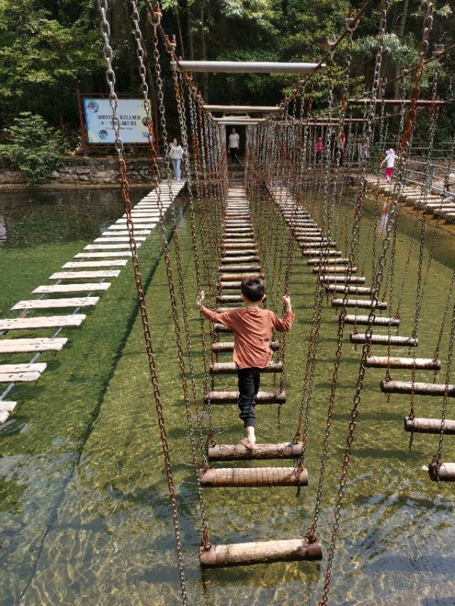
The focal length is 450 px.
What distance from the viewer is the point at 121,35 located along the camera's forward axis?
718 inches

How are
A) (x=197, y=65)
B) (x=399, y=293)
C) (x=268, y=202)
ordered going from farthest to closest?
1. (x=268, y=202)
2. (x=399, y=293)
3. (x=197, y=65)

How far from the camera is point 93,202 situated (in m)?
14.9

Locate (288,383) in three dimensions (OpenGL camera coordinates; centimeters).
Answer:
(61, -81, -448)

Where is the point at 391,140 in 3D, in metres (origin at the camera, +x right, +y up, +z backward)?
(7.21, 7.16, -19.80)

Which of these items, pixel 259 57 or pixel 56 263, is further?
pixel 259 57

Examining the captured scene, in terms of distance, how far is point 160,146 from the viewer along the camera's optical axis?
63.6 feet

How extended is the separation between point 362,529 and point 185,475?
50.2 inches

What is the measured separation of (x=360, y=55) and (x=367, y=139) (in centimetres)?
1850

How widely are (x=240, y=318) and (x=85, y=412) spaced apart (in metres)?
2.04

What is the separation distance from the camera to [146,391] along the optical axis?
14.6ft

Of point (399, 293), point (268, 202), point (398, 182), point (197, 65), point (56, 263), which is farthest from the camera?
point (268, 202)

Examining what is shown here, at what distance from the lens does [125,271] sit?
8.15 m

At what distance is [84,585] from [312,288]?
5.50 m

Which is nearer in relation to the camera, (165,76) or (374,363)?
(374,363)

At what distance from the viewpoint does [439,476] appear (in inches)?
107

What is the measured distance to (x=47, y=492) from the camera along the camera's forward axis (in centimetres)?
321

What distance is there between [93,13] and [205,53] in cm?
468

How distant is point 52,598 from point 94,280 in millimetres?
5586

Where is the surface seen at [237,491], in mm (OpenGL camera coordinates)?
(68, -1346, -3203)

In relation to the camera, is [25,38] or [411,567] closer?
[411,567]

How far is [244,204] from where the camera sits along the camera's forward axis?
11586mm

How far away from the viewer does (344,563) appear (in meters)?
2.64
